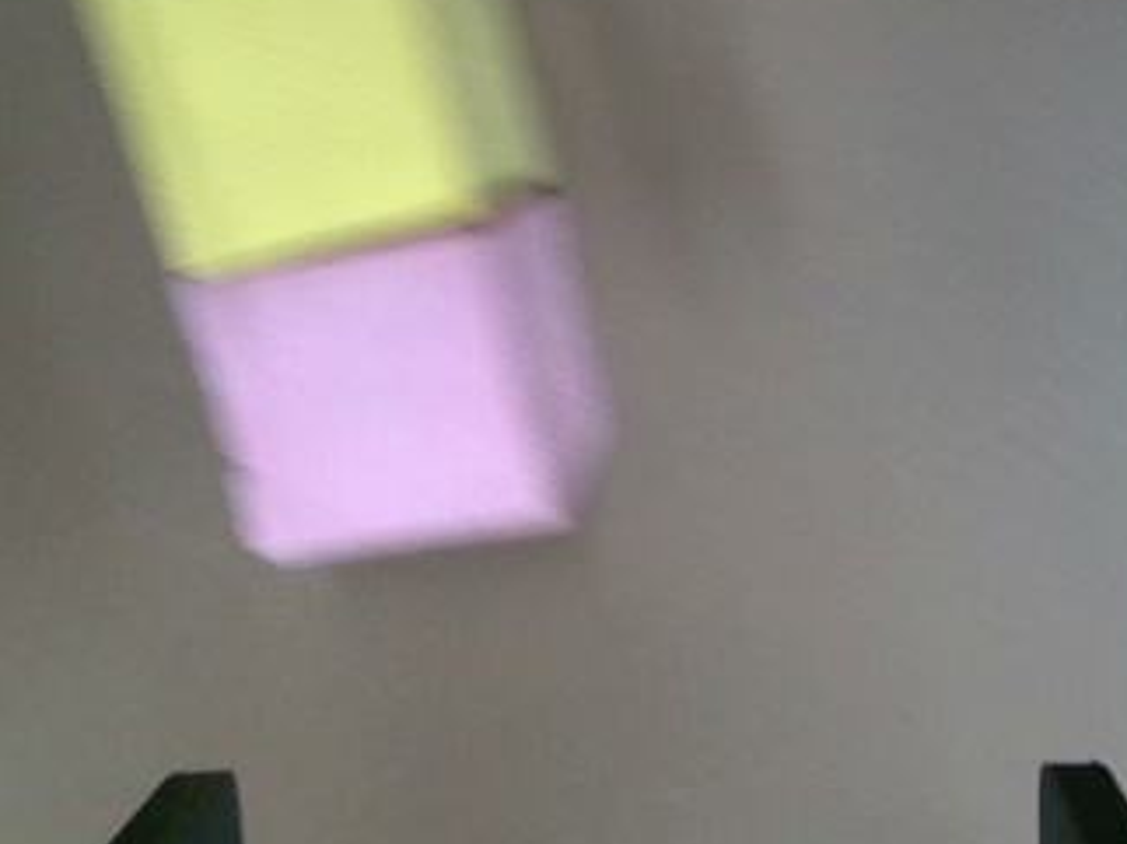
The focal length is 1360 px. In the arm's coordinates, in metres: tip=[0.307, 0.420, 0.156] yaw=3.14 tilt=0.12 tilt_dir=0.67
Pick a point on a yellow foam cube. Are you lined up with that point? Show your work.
Yellow foam cube: pixel (316, 71)
Where the gripper would land: (744, 415)
Gap right in the picture ≈ -0.071 m
Gap up in the picture ≈ 0.083 m
Picture right, in the arm's axes = (cos(yaw), sin(yaw)) = (cos(3.14), sin(3.14)) = (-1.000, 0.002)
Picture up, in the arm's axes = (-sin(yaw), cos(yaw)) = (-0.002, -1.000)
Move = gap right × picture right + gap up × picture up = -0.071 × (-1.000, 0.002) + 0.083 × (-0.002, -1.000) = (0.071, -0.083) m
Target = tip + move = (0.307, 0.420) + (0.071, -0.083) = (0.378, 0.337) m
Length of the move = √(0.071² + (-0.083)²) = 0.109 m
Lined up (within 0.02 m)? 0.109 ≥ 0.02, so no
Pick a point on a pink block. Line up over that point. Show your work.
Pink block: pixel (400, 390)
Where the gripper would land: (744, 415)
Gap right in the picture ≈ -0.062 m
Gap up in the picture ≈ 0.022 m
Picture right, in the arm's axes = (cos(yaw), sin(yaw)) = (cos(3.14), sin(3.14)) = (-1.000, 0.002)
Picture up, in the arm's axes = (-sin(yaw), cos(yaw)) = (-0.002, -1.000)
Move = gap right × picture right + gap up × picture up = -0.062 × (-1.000, 0.002) + 0.022 × (-0.002, -1.000) = (0.062, -0.022) m
Target = tip + move = (0.307, 0.420) + (0.062, -0.022) = (0.369, 0.398) m
Length of the move = √(0.062² + (-0.022)²) = 0.066 m
Lined up to begin with (within 0.02 m)? 0.066 ≥ 0.02, so no
